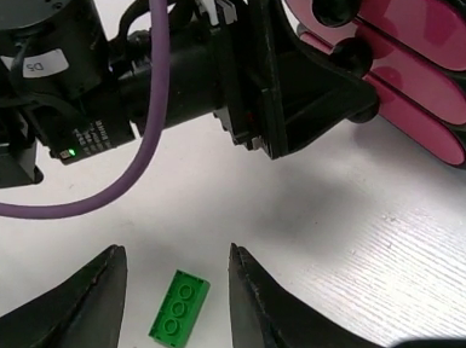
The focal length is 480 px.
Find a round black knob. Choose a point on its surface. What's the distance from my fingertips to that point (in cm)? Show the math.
Where the fingertips would meet: pixel (177, 256), depth ≈ 14.9 cm
Round black knob: pixel (335, 3), depth ≈ 28.8 cm
Ahead = object depth - fingertip depth = 28.8 - 14.9 = 13.9 cm
Right of the fingertips ≈ 9.1 cm
Down from the fingertips ≈ -14.0 cm
Distance = sqrt(ahead^2 + right^2 + down^2) = sqrt(13.9^2 + 9.1^2 + (-14.0)^2) = 21.7 cm
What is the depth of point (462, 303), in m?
0.333
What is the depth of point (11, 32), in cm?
20.2
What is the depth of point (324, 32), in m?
0.368
